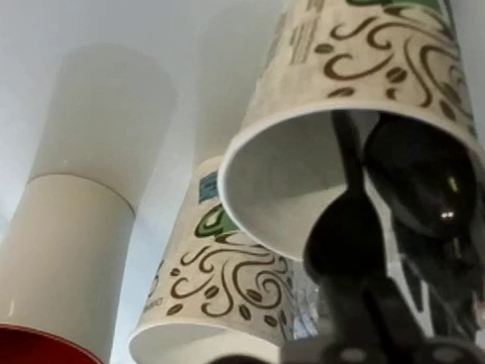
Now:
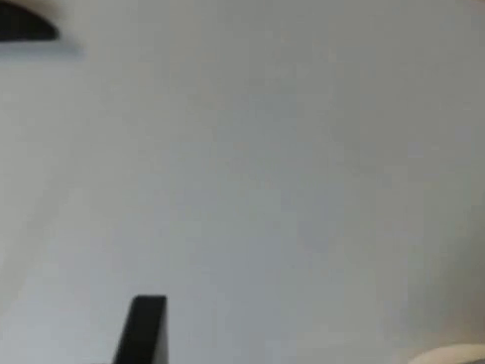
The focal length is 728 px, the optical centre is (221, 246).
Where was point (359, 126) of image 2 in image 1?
out of view
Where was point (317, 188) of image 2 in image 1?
out of view
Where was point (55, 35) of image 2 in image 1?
out of view
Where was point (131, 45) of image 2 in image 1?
out of view
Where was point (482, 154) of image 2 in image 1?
out of view
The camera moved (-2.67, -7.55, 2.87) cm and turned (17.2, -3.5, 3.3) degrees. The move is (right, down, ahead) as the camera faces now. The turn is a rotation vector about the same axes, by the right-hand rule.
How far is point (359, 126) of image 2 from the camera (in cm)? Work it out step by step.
Same point in image 1: out of view, so can't triangulate
Depth ≈ 21.6 cm
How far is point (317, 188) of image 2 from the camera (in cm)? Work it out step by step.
Same point in image 1: out of view, so can't triangulate
Depth ≈ 23.2 cm
